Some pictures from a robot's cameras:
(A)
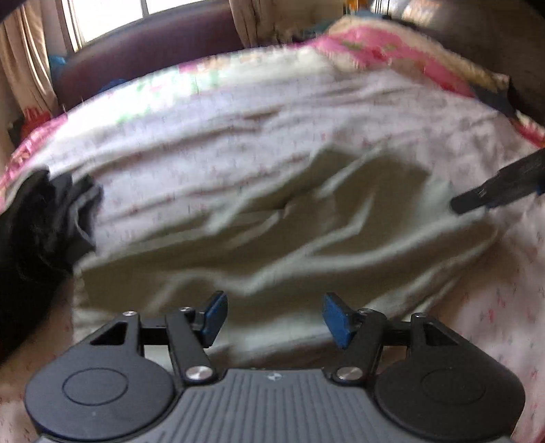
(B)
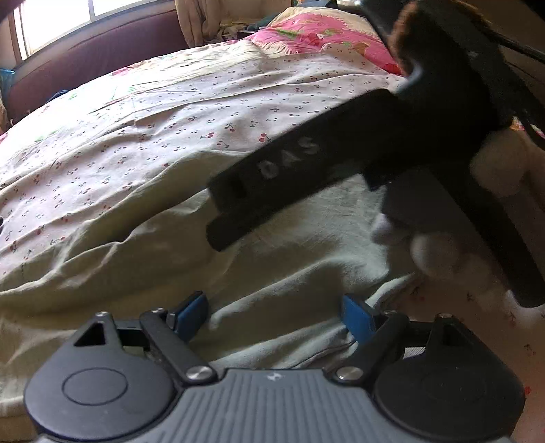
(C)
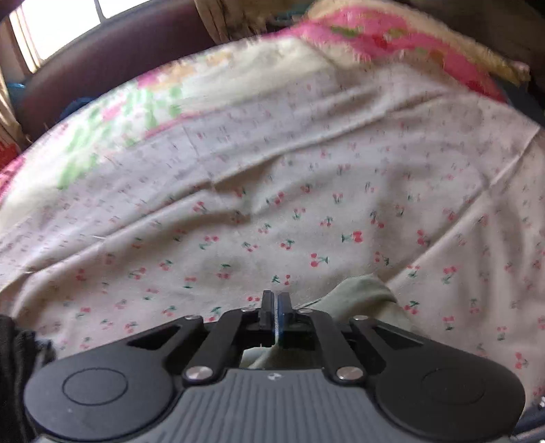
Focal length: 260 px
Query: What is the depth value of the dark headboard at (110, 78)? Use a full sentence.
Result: The distance from the camera to the dark headboard at (110, 78) is 52.1 inches.
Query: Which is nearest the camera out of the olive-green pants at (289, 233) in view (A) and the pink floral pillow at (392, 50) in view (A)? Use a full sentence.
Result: Of the olive-green pants at (289, 233) in view (A) and the pink floral pillow at (392, 50) in view (A), nearest the camera position is the olive-green pants.
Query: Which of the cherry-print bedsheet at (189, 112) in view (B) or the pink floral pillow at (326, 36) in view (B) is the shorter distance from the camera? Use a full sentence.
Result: Of the pink floral pillow at (326, 36) in view (B) and the cherry-print bedsheet at (189, 112) in view (B), the one nearer the lens is the cherry-print bedsheet.
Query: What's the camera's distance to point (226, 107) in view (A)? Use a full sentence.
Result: The distance from the camera to point (226, 107) in view (A) is 18.1 inches.
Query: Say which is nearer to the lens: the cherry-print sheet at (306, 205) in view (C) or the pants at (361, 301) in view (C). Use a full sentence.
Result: Checking the cherry-print sheet at (306, 205) in view (C) against the pants at (361, 301) in view (C), the one with less depth is the pants.
